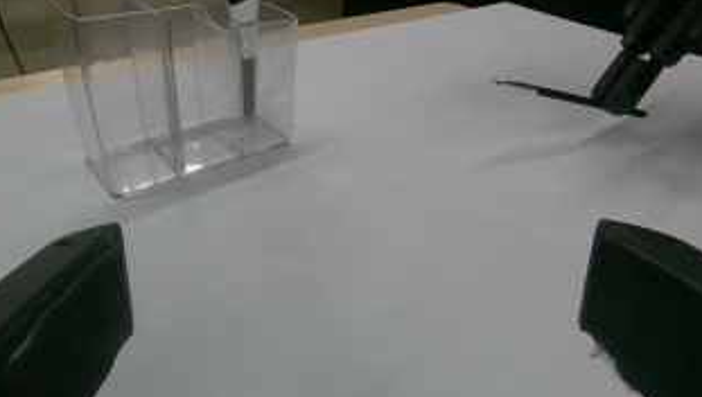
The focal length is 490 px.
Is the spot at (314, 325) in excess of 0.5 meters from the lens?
no
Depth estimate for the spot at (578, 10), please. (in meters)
about 1.16 meters
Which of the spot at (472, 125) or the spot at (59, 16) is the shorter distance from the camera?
the spot at (59, 16)
